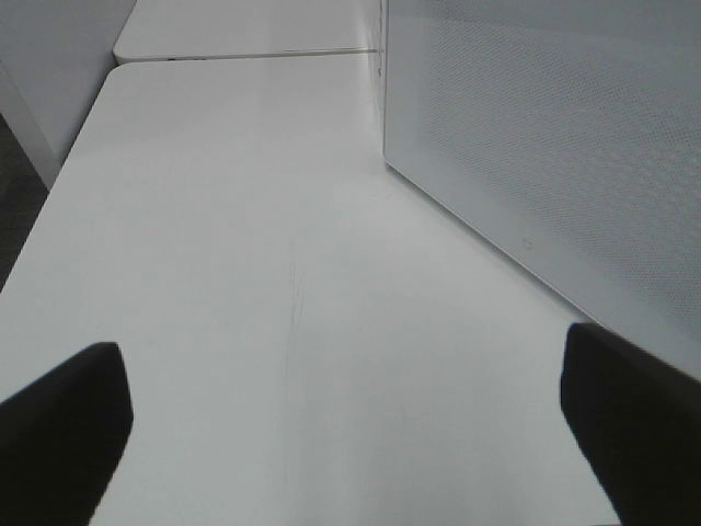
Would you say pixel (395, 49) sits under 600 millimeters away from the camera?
Yes
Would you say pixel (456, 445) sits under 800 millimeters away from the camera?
Yes
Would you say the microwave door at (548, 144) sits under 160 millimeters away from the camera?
No
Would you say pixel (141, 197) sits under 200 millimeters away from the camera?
No
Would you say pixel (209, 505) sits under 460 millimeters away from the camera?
Yes
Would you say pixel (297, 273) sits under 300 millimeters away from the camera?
No
